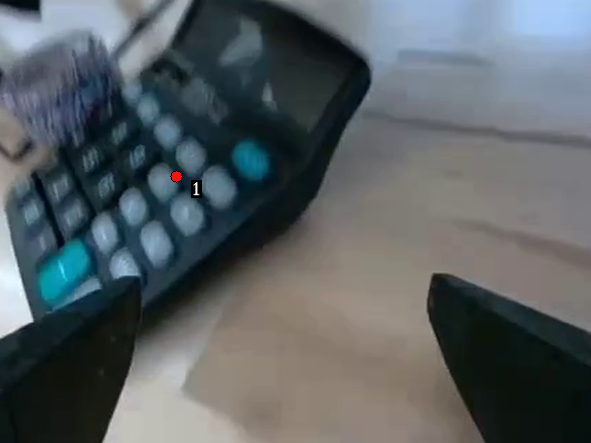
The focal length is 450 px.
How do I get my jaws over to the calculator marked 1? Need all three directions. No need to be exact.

4 centimetres to the left, 2 centimetres up, 5 centimetres forward

